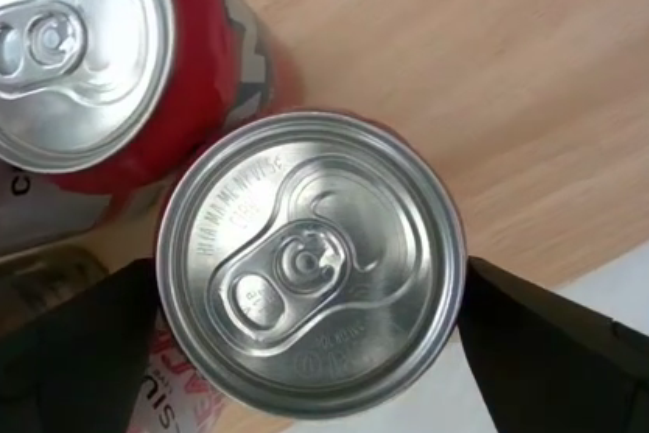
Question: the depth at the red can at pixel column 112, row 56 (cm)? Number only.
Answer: 9.7

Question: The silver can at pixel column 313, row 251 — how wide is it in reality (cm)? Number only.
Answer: 5.5

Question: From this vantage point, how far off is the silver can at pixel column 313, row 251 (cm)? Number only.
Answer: 9.0

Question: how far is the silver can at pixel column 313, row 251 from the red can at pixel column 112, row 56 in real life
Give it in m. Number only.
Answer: 0.053

